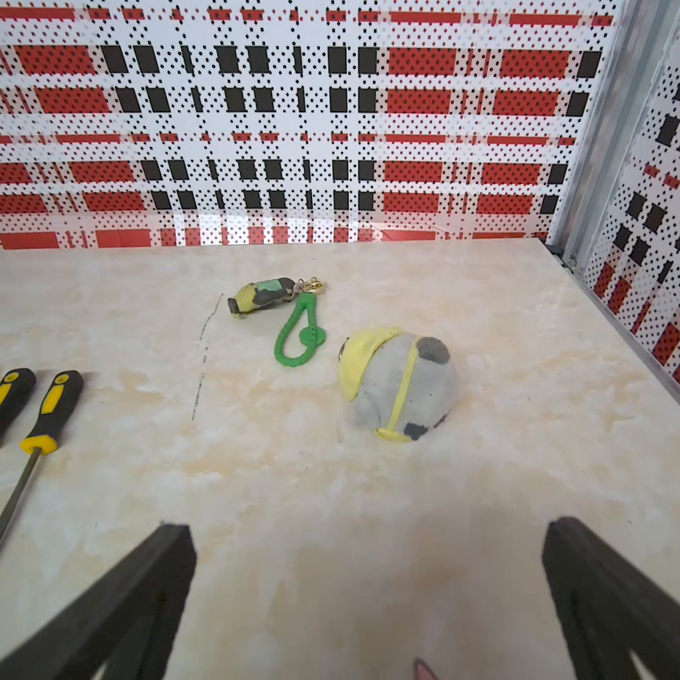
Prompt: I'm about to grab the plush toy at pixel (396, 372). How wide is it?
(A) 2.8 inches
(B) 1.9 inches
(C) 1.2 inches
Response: (A)

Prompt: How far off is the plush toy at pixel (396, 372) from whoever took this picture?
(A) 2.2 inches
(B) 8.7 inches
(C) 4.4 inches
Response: (B)

